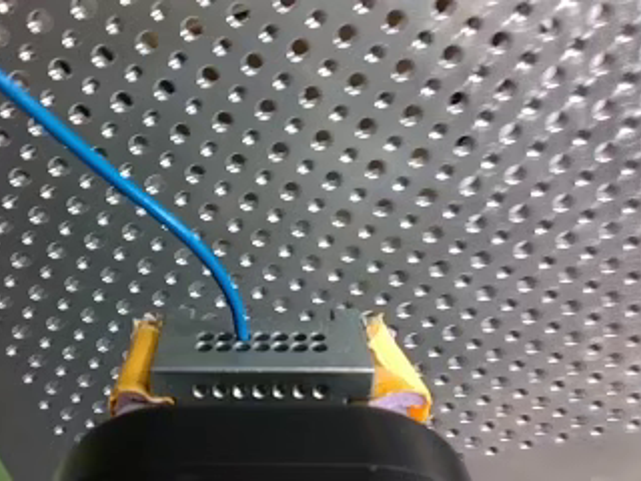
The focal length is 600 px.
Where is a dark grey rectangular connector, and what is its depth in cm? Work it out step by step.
Location: (301, 365)
Edge pixels: (155, 356), (369, 356)
Apparent size = 369 - 155 = 214 px
True size ≈ 4.0 cm
Distance = focal length * true size / apparent size = 600 * 4.0 / 214 = 11.2 cm
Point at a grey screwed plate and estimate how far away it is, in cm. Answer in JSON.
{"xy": [403, 151], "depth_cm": 27.4}
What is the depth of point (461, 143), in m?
0.275
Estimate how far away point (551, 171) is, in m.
0.277
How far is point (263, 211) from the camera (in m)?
0.289
